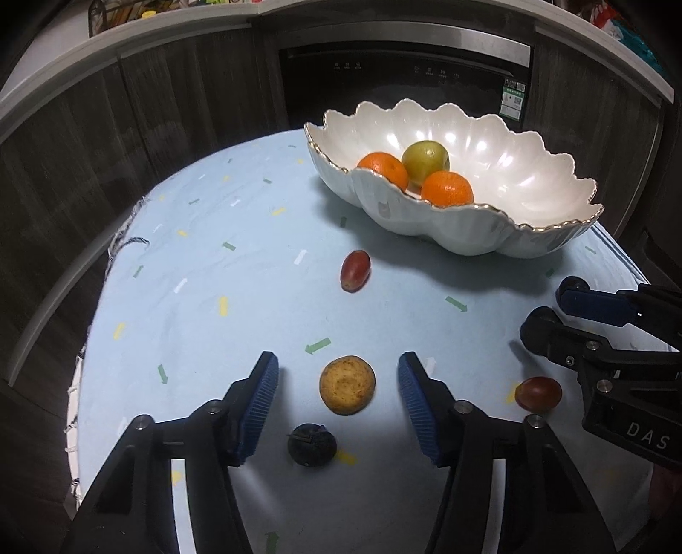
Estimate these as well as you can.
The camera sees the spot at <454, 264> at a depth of 17.4 cm.
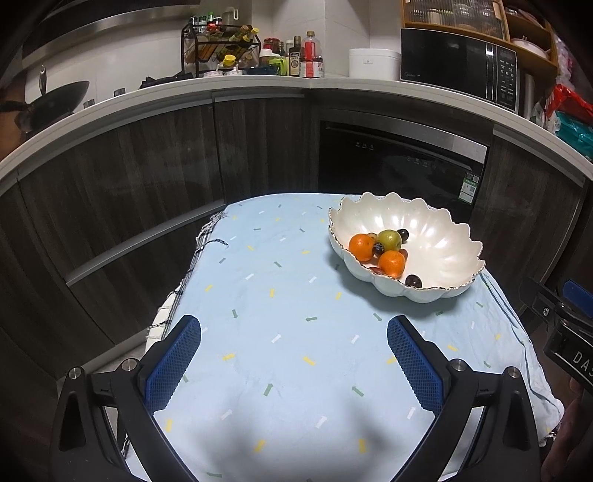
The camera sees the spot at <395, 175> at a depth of 62.6 cm.
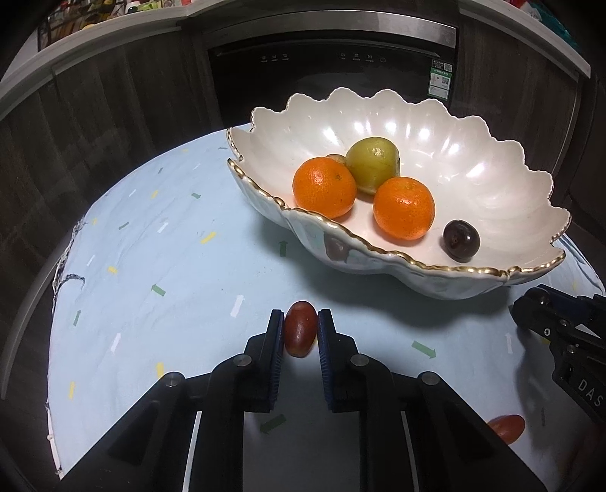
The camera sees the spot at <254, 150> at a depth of 16.8 cm.
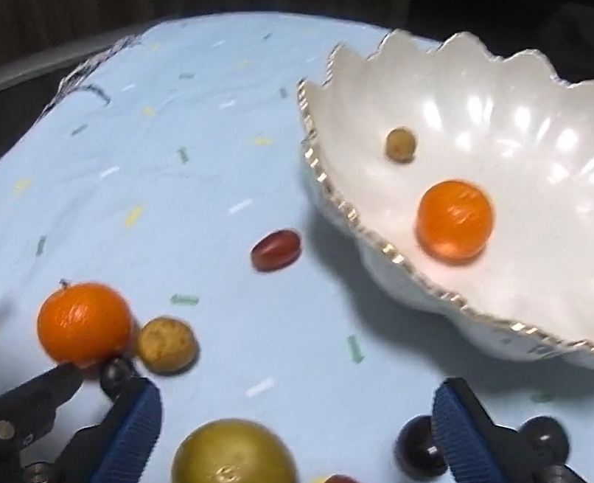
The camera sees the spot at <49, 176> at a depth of 28.0 cm.
